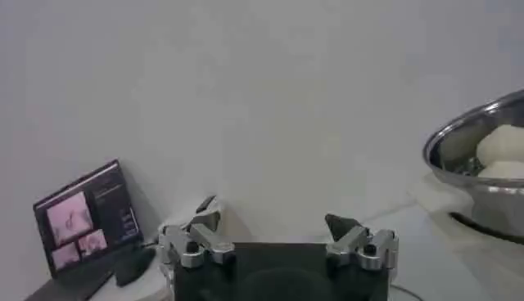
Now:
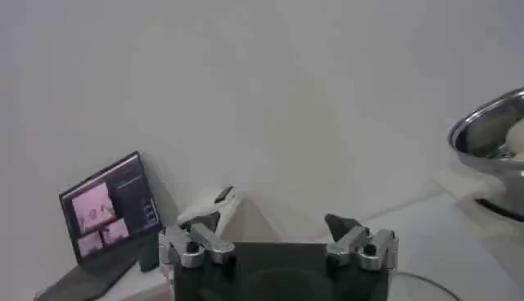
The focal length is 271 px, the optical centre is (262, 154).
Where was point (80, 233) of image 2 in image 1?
[55, 245]
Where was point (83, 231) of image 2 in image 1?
[58, 243]
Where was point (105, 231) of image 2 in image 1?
[81, 243]
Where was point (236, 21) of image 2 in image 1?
[218, 31]
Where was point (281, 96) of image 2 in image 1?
[263, 106]
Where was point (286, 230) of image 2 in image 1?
[269, 239]
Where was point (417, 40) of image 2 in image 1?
[394, 54]
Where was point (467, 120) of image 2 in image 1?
[440, 134]
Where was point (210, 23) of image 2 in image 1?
[192, 32]
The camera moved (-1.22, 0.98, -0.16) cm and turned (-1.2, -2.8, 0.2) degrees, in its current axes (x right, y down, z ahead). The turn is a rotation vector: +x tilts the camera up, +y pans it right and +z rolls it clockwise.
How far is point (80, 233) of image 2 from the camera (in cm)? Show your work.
In image 1: (55, 245)
Lens distortion: small
Corrected for the turn = (55, 245) rotated by (1.2, 2.8, -0.2) degrees = (77, 236)
Disparity in x = 77 - 80 = -3 px, too small to triangulate
Depth by eye ≈ 92.3 cm
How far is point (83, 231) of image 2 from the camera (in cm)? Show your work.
In image 1: (58, 243)
Lens distortion: small
Corrected for the turn = (58, 243) rotated by (1.2, 2.8, -0.2) degrees = (80, 234)
Disparity in x = 80 - 83 = -3 px, too small to triangulate
Depth by eye ≈ 91.7 cm
